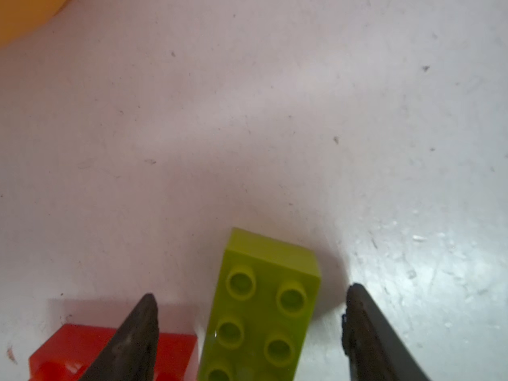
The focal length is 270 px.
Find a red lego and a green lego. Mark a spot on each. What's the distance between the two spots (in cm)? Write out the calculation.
Red lego: pixel (66, 355), depth ≈ 10.6 cm
Green lego: pixel (267, 289), depth ≈ 8.9 cm
Gap in the image plane ≈ 8.3 cm
Depth gap = 10.6 - 8.9 = 1.7 cm
Total distance = sqrt(gap in the image plane^2 + depth gap^2) = sqrt(8.3^2 + 1.7^2) = 8.5 cm
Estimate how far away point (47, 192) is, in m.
0.118
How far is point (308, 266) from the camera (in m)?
0.090
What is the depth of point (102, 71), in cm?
10.8
